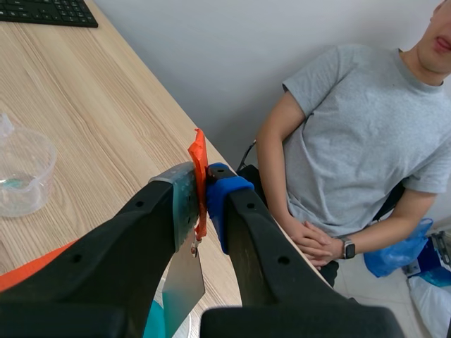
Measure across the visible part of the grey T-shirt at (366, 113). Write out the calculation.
True size ≈ 52.3 cm
Edges: (366, 46), (368, 223)
Apparent size = √((368 - 366)² + (223 - 46)²) = 177 px
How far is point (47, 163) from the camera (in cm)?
36.0
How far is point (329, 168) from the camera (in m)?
0.76
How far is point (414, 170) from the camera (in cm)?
79.7
